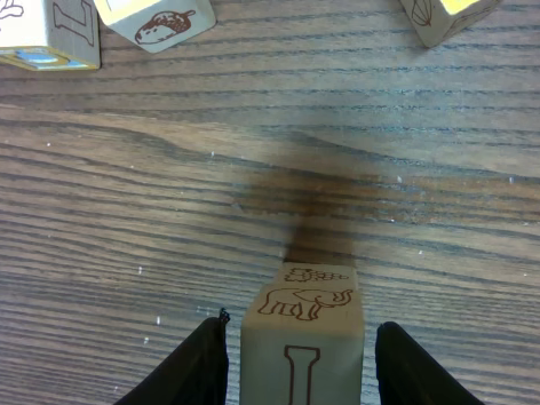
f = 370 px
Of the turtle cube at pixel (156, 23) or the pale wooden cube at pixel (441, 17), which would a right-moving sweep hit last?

the pale wooden cube

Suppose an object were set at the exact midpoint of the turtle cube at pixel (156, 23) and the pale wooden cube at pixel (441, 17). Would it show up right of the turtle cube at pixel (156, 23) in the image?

yes

